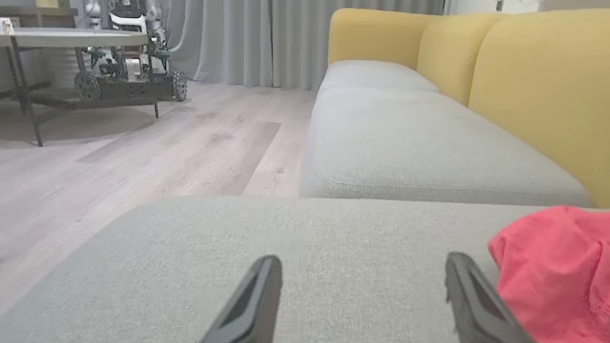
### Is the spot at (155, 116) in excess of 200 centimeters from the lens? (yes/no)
yes

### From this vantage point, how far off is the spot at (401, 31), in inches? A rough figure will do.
The camera is 116 inches from the spot at (401, 31).

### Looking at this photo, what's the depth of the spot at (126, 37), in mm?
Maybe 2239 millimeters.

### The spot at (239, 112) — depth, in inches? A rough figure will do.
116 inches, roughly.

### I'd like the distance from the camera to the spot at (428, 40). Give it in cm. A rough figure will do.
It's roughly 264 centimeters from the lens.

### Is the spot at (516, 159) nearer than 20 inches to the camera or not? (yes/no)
no

